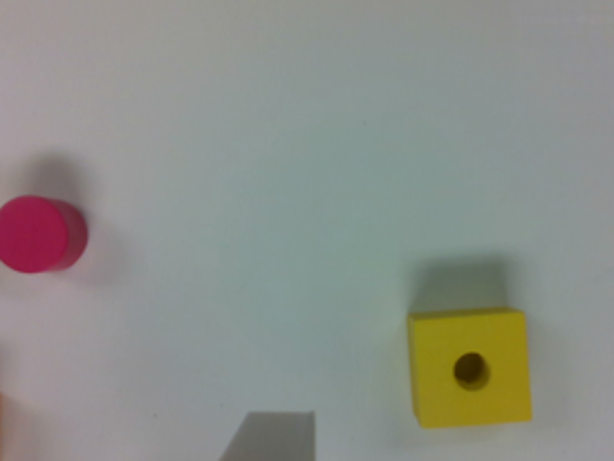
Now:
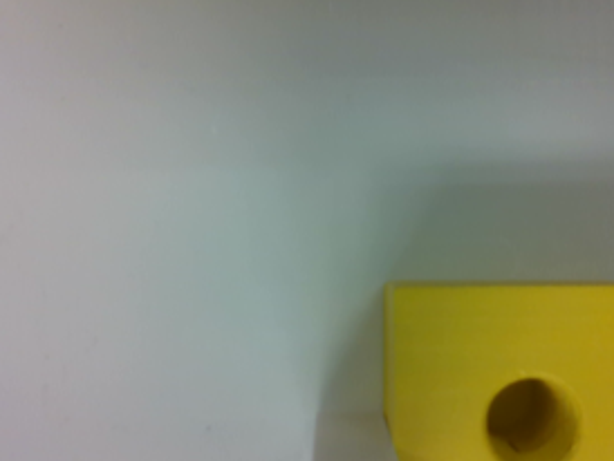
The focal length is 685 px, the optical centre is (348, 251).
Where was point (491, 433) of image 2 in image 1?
[456, 375]
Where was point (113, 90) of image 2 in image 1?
[291, 221]
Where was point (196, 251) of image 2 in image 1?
[326, 294]
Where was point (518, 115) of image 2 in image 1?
[473, 235]
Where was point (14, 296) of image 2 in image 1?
[245, 313]
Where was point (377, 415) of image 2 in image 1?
[408, 369]
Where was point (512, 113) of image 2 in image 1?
[470, 234]
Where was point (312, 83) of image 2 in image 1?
[380, 219]
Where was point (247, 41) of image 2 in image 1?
[352, 200]
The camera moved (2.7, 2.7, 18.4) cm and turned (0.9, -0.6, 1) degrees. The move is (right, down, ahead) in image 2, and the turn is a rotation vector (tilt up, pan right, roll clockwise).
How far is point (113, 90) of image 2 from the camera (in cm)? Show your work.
Same point in image 1: (291, 221)
Lens distortion: small
Without the rotation = (291, 221) rotated by (-0.9, 0.6, -1) degrees = (298, 233)
Shift in x = 298 − 113 = 185 px
Pixels from centre = 298 − 348 = -50 px
Depth = (focal length × move right − pixels from centre × move ahead) / shift = (685 × 2.7 − (-50) × 18.4) / 185 = (1849.5 − (-920)) / 185 = 2769.5 / 185 = 15.0 cm
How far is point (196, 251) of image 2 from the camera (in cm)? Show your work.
Same point in image 1: (326, 294)
Lens distortion: small
Without the rotation = (326, 294) rotated by (-0.9, 0.6, -1) degrees = (334, 305)
Shift in x = 334 − 196 = 138 px
Pixels from centre = 334 − 348 = -14 px
Depth = (focal length × move right − pixels from centre × move ahead) / shift = (685 × 2.7 − (-14) × 18.4) / 138 = (1849.5 − (-257.6)) / 138 = 2107.1 / 138 = 15.3 cm
